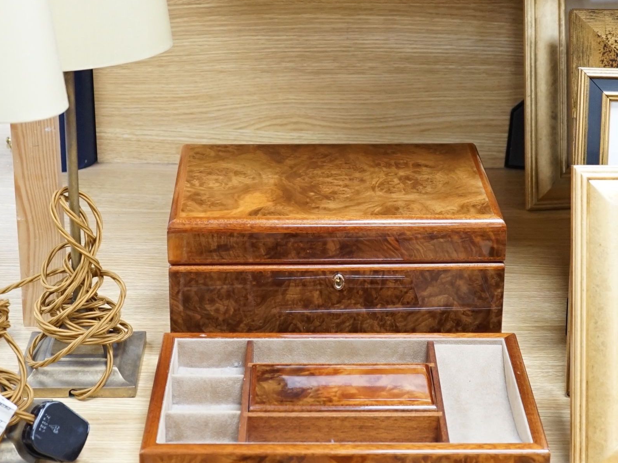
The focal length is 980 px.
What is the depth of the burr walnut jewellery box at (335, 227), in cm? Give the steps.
Edges: (167, 237), (505, 237)
Physical span ≈ 33.4 cm
Span in the image = 505 - 167 = 338 px
Depth = focal length * physical span / span in the image = 980 * 33.4 / 338 = 96.8 cm
